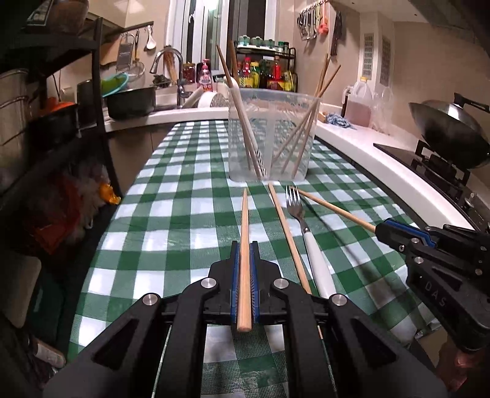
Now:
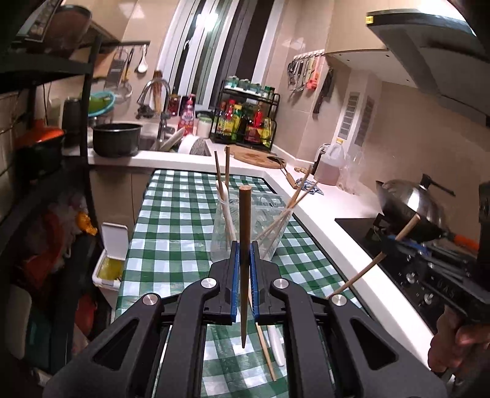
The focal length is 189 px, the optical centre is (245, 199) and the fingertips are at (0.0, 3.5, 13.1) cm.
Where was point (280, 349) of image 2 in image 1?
[328, 281]
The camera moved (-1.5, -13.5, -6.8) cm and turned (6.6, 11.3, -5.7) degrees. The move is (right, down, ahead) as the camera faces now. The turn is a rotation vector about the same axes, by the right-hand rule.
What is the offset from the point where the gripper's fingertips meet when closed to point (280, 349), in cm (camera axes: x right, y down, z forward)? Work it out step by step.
In image 1: (328, 281)
Lens distortion: too large to triangulate
Depth by eye ~ 22.5 cm
Right of the camera ~ 5.5 cm
Down from the camera ~ 23.8 cm
Offset = (right, down, depth) - fingertips = (5.5, 23.8, 22.5) - (0.0, 3.5, 13.1) = (5.5, 20.3, 9.4) cm
Would the fingertips close on that exact spot? no
